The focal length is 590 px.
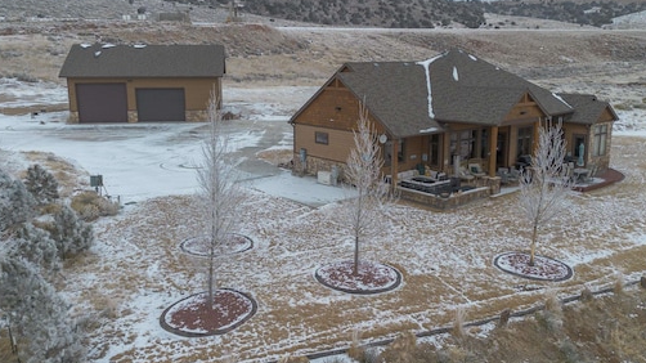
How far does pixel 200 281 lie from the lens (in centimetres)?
1454

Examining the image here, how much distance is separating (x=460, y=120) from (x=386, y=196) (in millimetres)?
4272

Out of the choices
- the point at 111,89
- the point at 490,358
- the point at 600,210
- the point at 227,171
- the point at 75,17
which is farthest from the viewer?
the point at 75,17

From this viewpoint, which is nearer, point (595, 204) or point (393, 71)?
point (595, 204)

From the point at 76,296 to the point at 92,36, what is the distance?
49.8 m

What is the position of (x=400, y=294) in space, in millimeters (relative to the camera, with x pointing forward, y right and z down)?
(13854, 1820, 2627)

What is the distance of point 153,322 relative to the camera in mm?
12413

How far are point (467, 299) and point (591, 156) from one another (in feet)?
48.3

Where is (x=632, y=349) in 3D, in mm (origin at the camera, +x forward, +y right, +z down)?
(12537, 6574, 3565)

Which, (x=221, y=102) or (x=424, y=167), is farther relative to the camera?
(x=221, y=102)

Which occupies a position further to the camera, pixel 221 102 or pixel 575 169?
pixel 221 102

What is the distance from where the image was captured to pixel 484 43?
79.1m

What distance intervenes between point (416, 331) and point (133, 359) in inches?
216

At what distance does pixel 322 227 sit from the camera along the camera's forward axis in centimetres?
1856

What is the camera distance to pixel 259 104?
43.9 meters

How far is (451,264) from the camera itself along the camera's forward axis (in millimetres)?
15640

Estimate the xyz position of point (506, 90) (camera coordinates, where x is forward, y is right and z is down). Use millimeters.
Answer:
(23813, 7428, -3675)

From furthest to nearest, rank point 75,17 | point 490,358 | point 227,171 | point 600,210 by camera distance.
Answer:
point 75,17 > point 600,210 > point 227,171 > point 490,358

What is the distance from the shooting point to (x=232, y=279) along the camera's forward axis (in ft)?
48.0

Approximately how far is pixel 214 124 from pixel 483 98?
14079 mm

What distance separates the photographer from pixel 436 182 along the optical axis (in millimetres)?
21949

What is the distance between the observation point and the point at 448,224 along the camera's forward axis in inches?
744

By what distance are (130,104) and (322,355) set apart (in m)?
31.1
